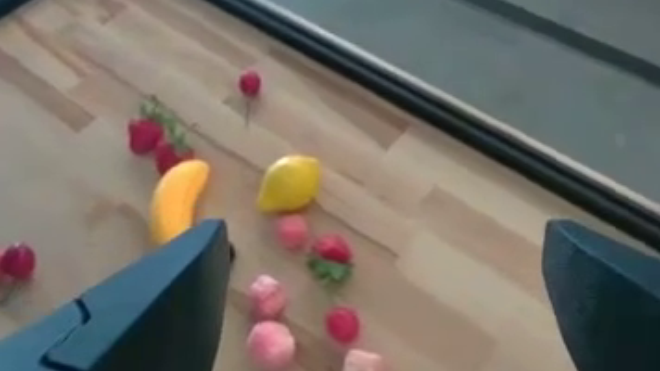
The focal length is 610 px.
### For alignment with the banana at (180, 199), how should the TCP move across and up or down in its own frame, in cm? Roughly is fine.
15cm to the left and 16cm down

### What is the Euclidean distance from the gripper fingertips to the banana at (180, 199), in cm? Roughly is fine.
roughly 41cm

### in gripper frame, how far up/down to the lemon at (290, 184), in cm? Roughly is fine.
15cm down

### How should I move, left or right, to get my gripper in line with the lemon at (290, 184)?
left

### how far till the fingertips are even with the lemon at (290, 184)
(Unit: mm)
roughly 350mm

